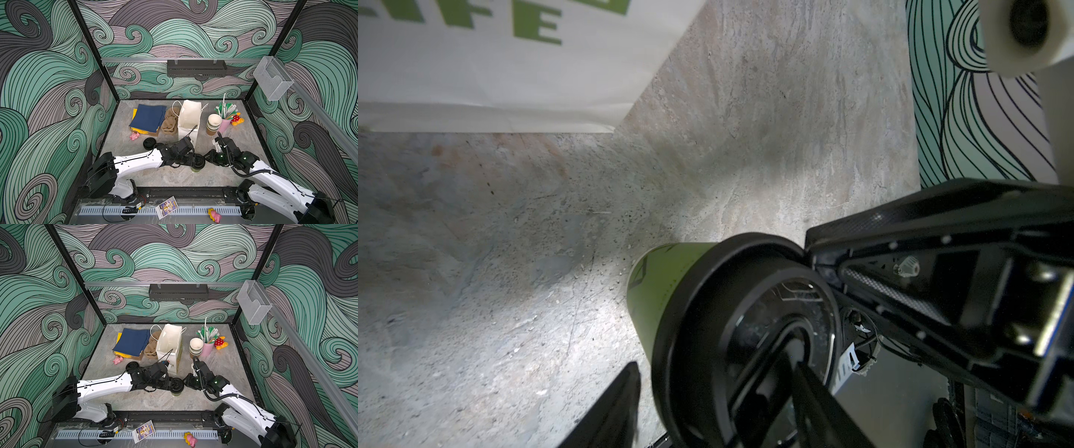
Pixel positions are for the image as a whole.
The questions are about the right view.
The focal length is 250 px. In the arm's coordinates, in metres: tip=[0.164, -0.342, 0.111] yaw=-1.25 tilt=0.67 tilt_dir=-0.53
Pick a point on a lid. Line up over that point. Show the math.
Lid: at (745, 329)
Going straight down, the gripper lands at: (708, 376)
Error right in the picture ≈ 0.006 m
Error up in the picture ≈ 0.020 m
Picture right, in the arm's axes = (cos(yaw), sin(yaw)) = (cos(-1.25), sin(-1.25)) = (0.315, -0.949)
Picture up, in the arm's axes = (-sin(yaw), cos(yaw)) = (0.949, 0.315)
Move = error right * picture right + error up * picture up = 0.006 * (0.315, -0.949) + 0.020 * (0.949, 0.315) = (0.021, 0.001) m
New position = tip + move = (0.164, -0.342) + (0.021, 0.001) = (0.185, -0.341) m
Length of the move = sqrt(0.021^2 + 0.001^2) = 0.021 m
Lined up before moving (within 0.02 m)? 0.021 >= 0.02, so no
